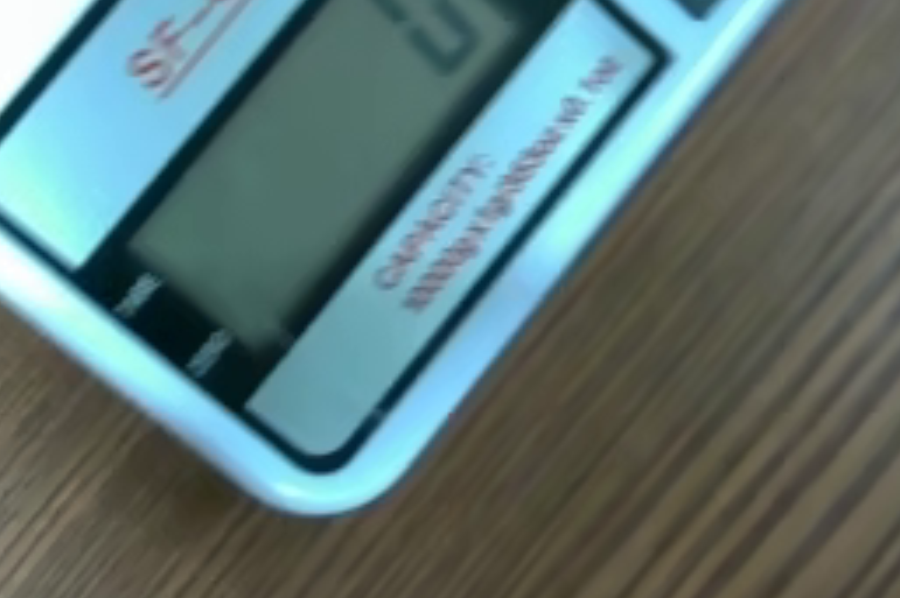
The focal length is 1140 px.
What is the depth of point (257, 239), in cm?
13.2
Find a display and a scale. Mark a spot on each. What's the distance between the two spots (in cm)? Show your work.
Display: pixel (302, 166), depth: about 13.2 cm
Scale: pixel (253, 22), depth: about 12.9 cm
Difference across the image: about 1.7 cm
Depth difference = 13.2 - 12.9 = 0.3 cm
Total distance = sqrt(difference across the image^2 + depth difference^2) = sqrt(1.7^2 + 0.3^2) = 1.7 cm
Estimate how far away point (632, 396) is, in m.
0.157
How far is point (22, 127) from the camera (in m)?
0.125
